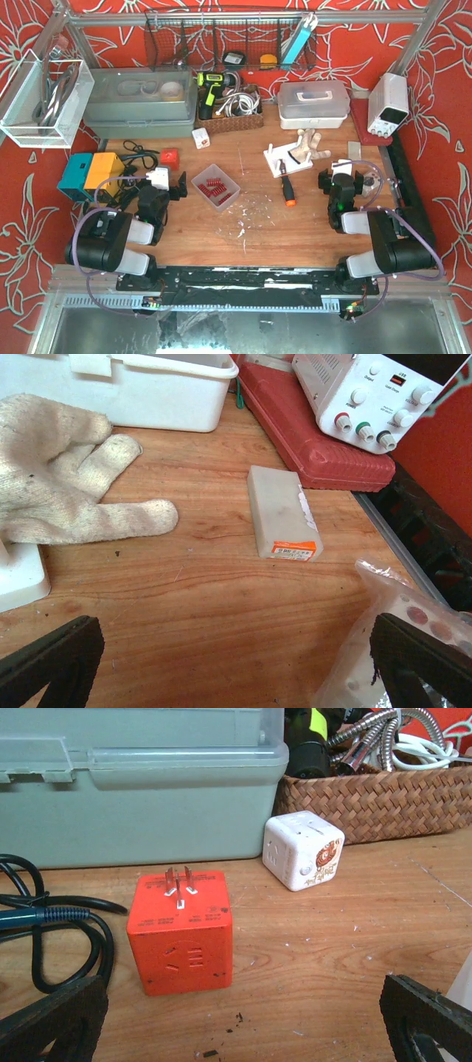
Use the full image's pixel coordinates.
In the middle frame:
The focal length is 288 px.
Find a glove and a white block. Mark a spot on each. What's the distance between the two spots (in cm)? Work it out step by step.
Glove: pixel (66, 472), depth ≈ 22.8 cm
White block: pixel (284, 511), depth ≈ 23.7 cm
Gap in the image plane ≈ 17.9 cm
Depth gap = 23.7 - 22.8 = 0.9 cm
Distance = sqrt(gap in the image plane^2 + depth gap^2) = sqrt(17.9^2 + 0.9^2) = 17.9 cm
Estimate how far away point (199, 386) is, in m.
0.274
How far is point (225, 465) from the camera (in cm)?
29.2
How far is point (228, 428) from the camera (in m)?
0.345
